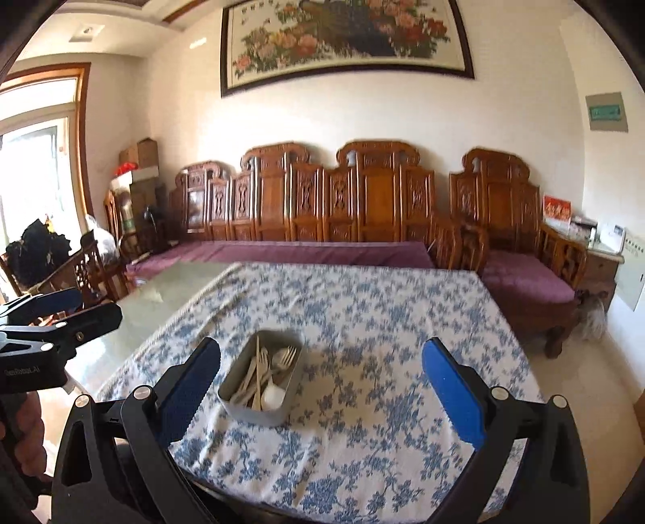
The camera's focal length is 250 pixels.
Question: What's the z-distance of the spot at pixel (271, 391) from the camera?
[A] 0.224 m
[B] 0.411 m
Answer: [B]

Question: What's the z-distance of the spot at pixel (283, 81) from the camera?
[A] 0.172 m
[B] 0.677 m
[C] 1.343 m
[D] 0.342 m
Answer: [C]

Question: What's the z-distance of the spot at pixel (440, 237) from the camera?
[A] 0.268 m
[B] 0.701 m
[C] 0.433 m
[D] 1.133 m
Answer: [D]

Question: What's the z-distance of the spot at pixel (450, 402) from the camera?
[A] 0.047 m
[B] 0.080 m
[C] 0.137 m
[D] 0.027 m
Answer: [B]

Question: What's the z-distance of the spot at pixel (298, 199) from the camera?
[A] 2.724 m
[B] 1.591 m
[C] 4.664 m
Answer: [B]

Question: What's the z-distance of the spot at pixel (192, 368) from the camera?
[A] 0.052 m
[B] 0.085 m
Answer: [B]

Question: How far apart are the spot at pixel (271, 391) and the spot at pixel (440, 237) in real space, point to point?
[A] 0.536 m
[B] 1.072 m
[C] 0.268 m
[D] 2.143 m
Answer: [B]

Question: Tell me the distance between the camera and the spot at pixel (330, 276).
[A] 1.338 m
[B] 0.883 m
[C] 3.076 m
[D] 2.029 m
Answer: [B]

